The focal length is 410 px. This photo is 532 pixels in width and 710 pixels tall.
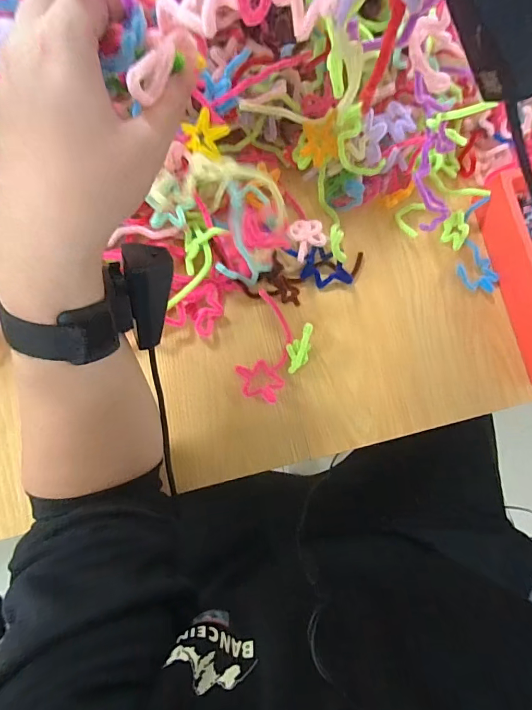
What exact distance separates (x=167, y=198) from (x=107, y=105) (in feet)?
0.666

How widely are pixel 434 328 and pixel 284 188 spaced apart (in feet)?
0.768

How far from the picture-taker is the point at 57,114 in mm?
188

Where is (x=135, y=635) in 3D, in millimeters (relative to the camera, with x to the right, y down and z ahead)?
(-76, 162, 239)

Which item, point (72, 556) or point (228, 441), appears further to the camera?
point (228, 441)

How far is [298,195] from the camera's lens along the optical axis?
1.592 feet

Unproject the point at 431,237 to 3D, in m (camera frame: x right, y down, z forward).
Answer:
(0.197, -0.140, 0.492)

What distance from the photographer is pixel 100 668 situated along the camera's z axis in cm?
22.1

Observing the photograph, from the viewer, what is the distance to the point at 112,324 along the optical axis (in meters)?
0.244

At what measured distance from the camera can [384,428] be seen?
0.436 meters

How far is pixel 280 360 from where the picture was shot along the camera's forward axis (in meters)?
0.439

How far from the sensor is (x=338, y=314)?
17.97 inches

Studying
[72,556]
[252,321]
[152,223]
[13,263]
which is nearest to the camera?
[13,263]

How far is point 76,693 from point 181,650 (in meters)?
0.058

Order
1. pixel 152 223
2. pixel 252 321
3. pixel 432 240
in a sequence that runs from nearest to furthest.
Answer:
pixel 152 223
pixel 252 321
pixel 432 240

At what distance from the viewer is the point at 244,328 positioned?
0.446m

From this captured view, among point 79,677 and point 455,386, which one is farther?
point 455,386

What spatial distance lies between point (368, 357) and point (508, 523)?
34.8cm

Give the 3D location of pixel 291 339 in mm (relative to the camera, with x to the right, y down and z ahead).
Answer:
(27, -17, 444)

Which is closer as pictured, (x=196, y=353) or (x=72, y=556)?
(x=72, y=556)

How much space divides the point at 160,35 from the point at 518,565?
25.68 inches

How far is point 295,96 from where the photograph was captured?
435 mm

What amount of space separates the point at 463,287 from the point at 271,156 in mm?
267
